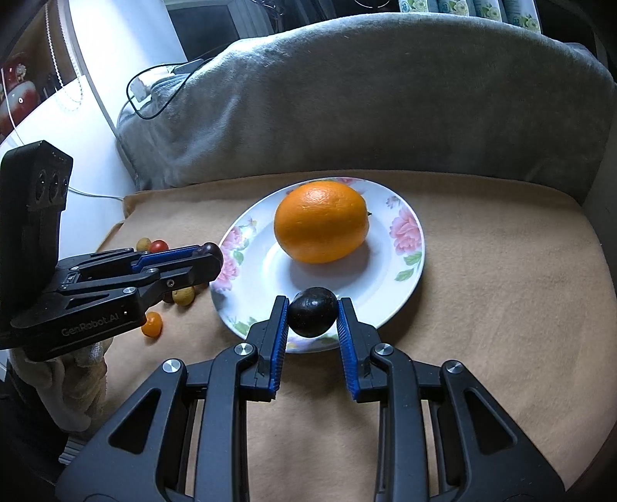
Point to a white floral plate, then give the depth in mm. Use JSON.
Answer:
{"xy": [389, 277], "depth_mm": 160}

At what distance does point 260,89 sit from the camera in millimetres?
208

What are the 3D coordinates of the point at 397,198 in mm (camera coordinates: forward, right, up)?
(193, 75, 39)

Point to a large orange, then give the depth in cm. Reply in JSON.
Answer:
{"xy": [320, 222], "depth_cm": 16.1}

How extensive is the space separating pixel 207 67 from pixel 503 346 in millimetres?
408

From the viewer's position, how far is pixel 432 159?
0.217 meters

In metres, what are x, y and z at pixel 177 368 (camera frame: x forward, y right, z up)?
(0.063, -0.045, -0.042)

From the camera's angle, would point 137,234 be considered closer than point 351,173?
No

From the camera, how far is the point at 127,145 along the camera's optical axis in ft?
1.221

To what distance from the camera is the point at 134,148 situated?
0.375m

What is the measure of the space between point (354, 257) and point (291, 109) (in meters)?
0.164

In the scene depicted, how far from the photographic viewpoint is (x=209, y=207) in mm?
333

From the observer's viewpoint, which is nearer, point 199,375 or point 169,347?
point 199,375

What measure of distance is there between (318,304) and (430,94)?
0.672ft

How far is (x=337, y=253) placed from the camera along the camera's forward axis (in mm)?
176

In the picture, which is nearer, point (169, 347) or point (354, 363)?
point (354, 363)

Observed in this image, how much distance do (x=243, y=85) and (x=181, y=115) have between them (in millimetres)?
129

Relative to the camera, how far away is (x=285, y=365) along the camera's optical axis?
0.500 ft

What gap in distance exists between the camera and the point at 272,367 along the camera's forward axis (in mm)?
73
